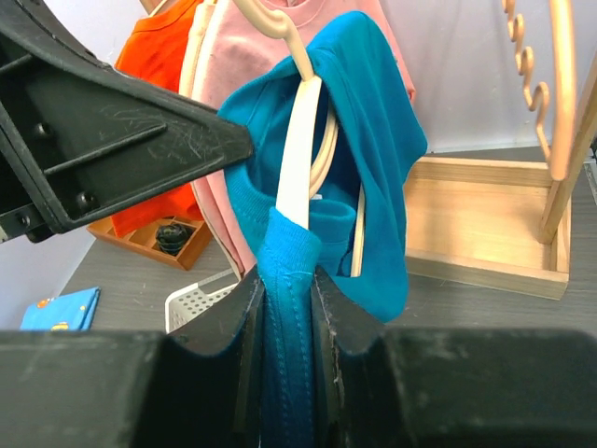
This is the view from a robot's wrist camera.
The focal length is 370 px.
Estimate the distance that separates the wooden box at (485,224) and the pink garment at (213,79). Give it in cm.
53.5 cm.
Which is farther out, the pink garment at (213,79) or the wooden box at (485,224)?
The wooden box.
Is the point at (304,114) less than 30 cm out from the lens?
Yep.
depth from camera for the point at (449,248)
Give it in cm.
64.2 cm.
